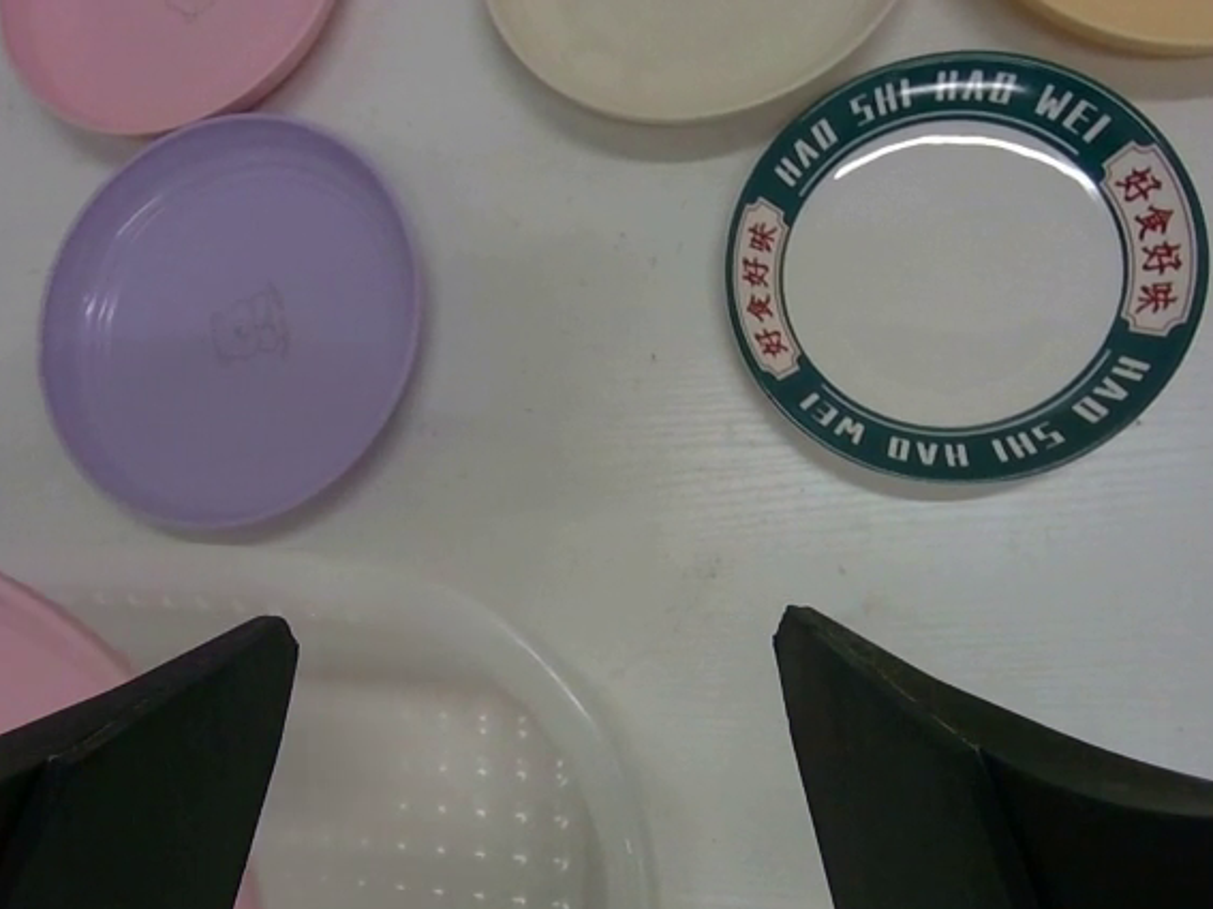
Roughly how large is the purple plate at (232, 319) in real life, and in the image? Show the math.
Real span ≈ 20.1 cm
Opposite edges: (105, 490), (356, 155)
Apparent span = √((356 − 105)² + (490 − 155)²) = 419 px
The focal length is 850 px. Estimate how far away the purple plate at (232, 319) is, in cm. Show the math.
Distance from the camera = focal length × real span ÷ apparent span = 850 × 20.1 ÷ 419 = 40.8 cm
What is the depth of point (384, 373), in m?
0.393
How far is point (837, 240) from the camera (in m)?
0.357
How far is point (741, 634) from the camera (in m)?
0.352
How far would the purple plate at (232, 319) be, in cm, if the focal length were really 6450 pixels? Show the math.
Distance from the camera = focal length × real span ÷ apparent span = 6450 × 20.1 ÷ 419 = 309.4 cm
